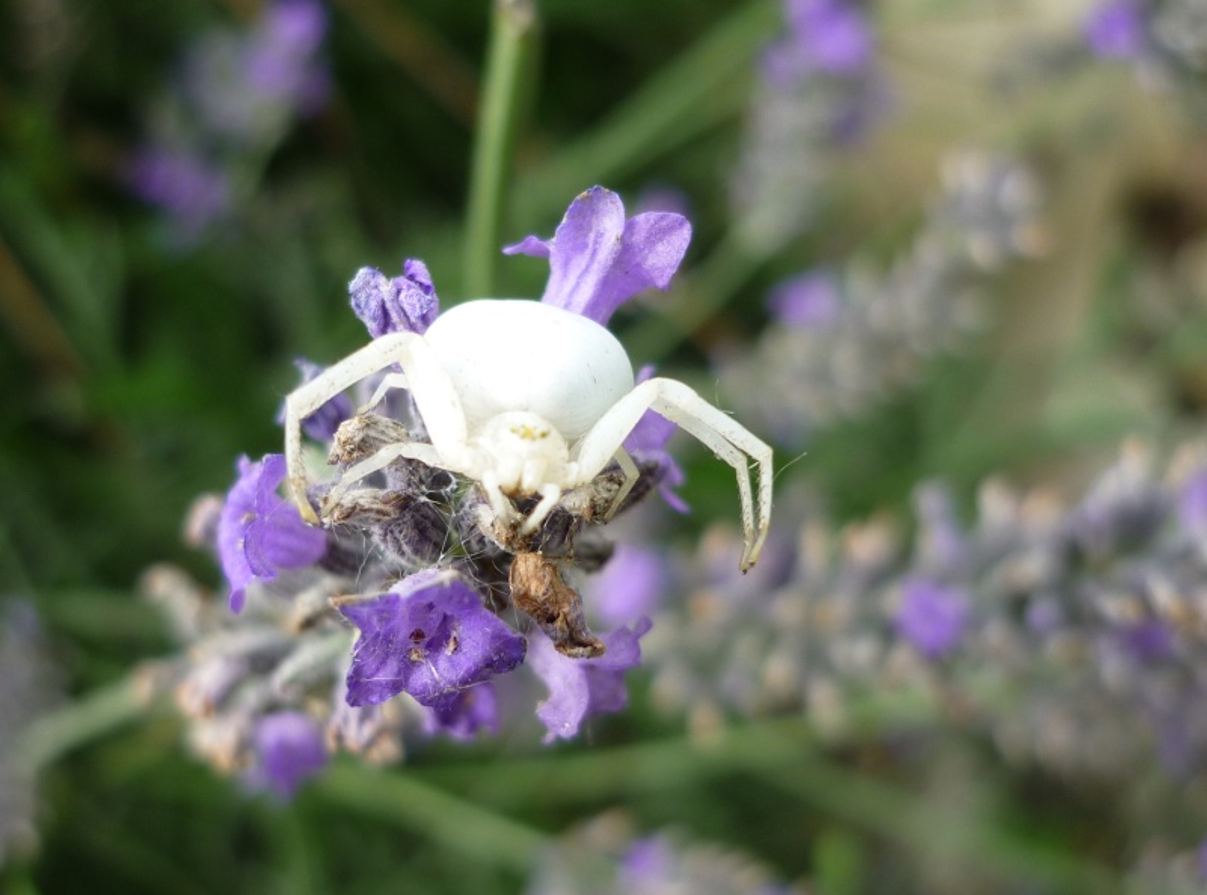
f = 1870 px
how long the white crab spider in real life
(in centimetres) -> approx. 1.9 cm
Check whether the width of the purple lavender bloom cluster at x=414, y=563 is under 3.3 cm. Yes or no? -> yes
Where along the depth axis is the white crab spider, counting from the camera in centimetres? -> approx. 7.5 cm
